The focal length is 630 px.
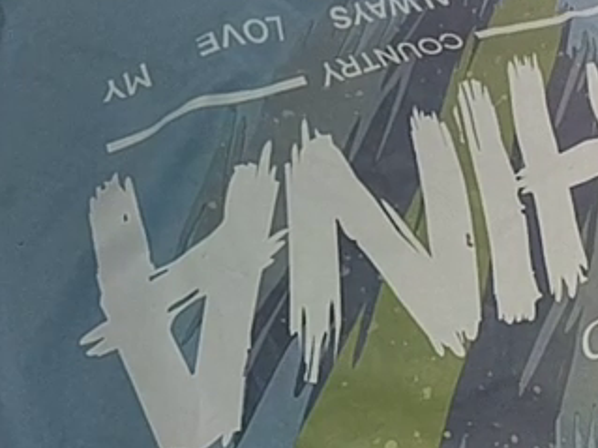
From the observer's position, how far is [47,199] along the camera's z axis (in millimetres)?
250

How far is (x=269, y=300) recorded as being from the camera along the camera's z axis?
0.778ft

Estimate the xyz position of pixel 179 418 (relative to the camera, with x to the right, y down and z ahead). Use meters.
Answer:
(-0.043, 0.070, 0.217)

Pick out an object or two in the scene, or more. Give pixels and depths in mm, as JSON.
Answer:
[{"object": "printed fabric", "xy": [327, 203], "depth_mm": 255}]

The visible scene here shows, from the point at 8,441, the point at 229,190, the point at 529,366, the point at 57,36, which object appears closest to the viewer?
the point at 8,441

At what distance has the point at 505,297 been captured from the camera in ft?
0.791

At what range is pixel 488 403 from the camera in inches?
8.74

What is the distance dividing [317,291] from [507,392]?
0.082 meters

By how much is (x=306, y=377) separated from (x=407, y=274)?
0.057 m

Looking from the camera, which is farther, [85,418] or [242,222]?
[242,222]

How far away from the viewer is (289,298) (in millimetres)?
238

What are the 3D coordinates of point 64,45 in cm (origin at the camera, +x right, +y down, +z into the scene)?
(-11.4, -8.5, 28.3)

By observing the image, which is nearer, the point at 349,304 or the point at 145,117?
the point at 349,304

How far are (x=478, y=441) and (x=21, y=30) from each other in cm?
27.8

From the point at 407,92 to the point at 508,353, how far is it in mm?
124

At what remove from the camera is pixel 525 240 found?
0.252 m

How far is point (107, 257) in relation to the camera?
241 mm

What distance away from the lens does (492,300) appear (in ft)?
0.789
